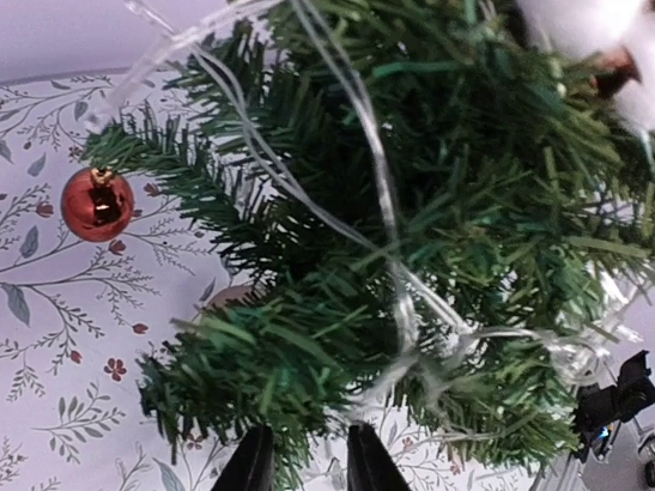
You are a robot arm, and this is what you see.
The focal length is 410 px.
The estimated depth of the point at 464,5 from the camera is 2.4 inches.
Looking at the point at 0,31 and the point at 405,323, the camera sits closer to the point at 405,323.
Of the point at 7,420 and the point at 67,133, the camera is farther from the point at 67,133.
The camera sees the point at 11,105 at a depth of 12.3 inches.
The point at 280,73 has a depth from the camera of 5.4 inches.
